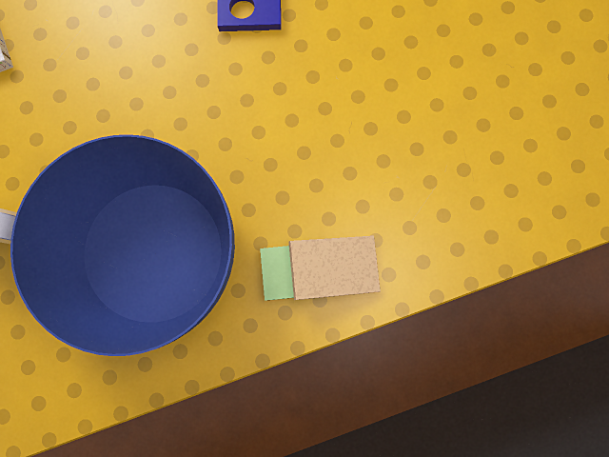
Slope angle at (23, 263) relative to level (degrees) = 87
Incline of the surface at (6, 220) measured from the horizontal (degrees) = 52
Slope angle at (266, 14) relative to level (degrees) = 0
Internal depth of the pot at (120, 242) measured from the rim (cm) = 11
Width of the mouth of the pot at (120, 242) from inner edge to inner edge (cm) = 21
